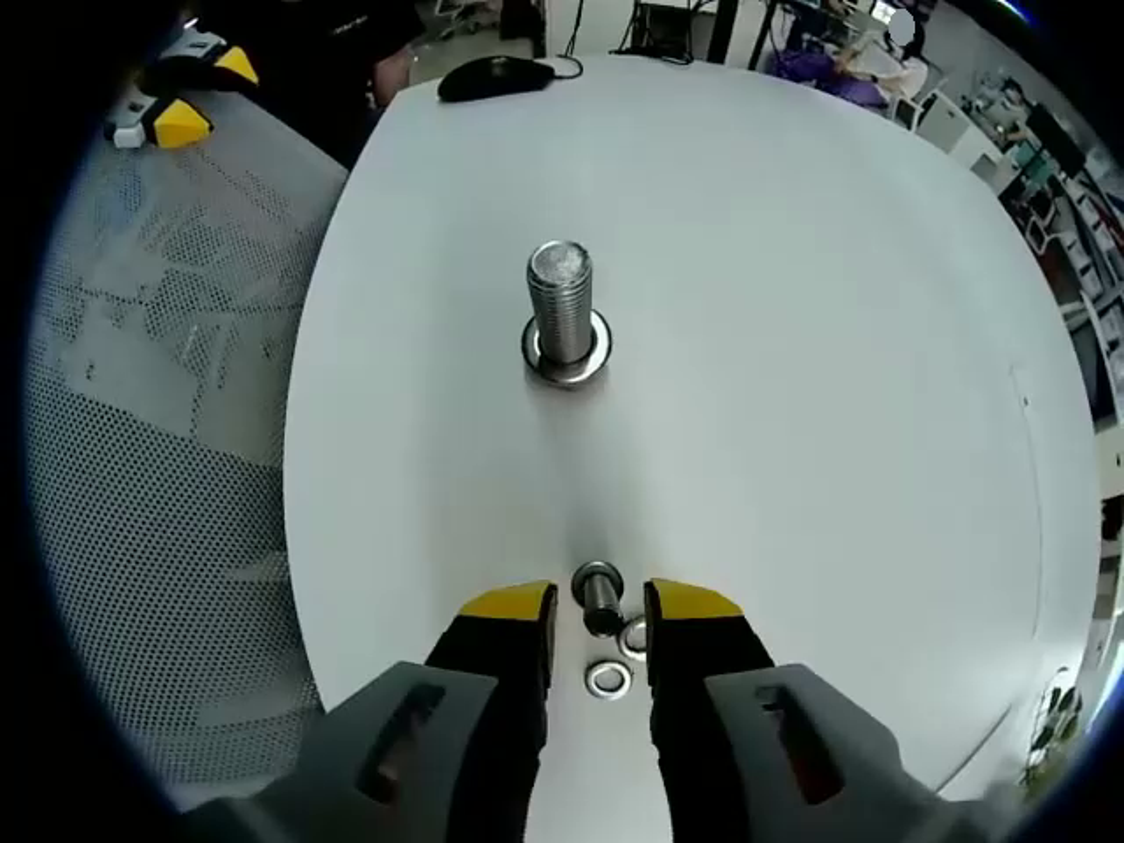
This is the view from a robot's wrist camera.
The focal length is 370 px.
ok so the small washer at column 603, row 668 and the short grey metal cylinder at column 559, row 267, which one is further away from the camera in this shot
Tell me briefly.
The small washer, I'd say.
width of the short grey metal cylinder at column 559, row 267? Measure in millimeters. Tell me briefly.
Around 18mm, I'd say.
